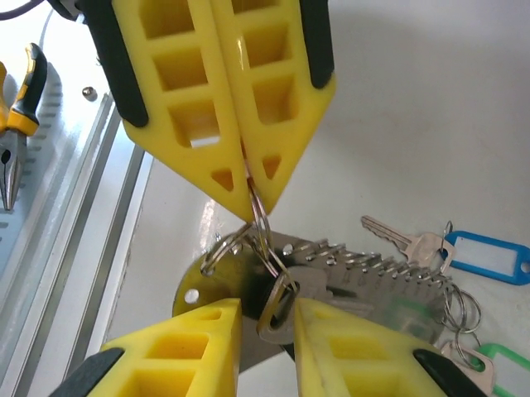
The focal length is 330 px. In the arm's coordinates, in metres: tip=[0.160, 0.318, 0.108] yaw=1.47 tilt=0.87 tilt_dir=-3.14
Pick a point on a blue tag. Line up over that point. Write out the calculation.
Blue tag: at (503, 260)
Going straight down, the gripper lands at: (268, 314)
Error right in the picture ≈ 0.119 m
Error up in the picture ≈ 0.032 m
Picture right, in the arm's axes = (cos(yaw), sin(yaw)) = (cos(1.47), sin(1.47)) = (0.101, 0.995)
Picture up, in the arm's axes = (-sin(yaw), cos(yaw)) = (-0.995, 0.101)
Move = error right · picture right + error up · picture up = 0.119 · (0.101, 0.995) + 0.032 · (-0.995, 0.101) = (-0.020, 0.122) m
Goal = tip + move = (0.160, 0.318) + (-0.020, 0.122) = (0.140, 0.440) m
Distance to move = √((-0.020)² + 0.122²) = 0.124 m
Lined up before the move (within 0.02 m)? 0.124 ≥ 0.02, so no
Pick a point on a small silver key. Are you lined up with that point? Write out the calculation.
Small silver key: at (420, 248)
Going straight down, the gripper lands at: (268, 314)
Error right in the picture ≈ 0.077 m
Error up in the picture ≈ 0.041 m
Picture right, in the arm's axes = (cos(yaw), sin(yaw)) = (cos(1.47), sin(1.47)) = (0.101, 0.995)
Picture up, in the arm's axes = (-sin(yaw), cos(yaw)) = (-0.995, 0.101)
Move = error right · picture right + error up · picture up = 0.077 · (0.101, 0.995) + 0.041 · (-0.995, 0.101) = (-0.033, 0.081) m
Goal = tip + move = (0.160, 0.318) + (-0.033, 0.081) = (0.127, 0.399) m
Distance to move = √((-0.033)² + 0.081²) = 0.087 m
Lined up (within 0.02 m)? 0.087 ≥ 0.02, so no
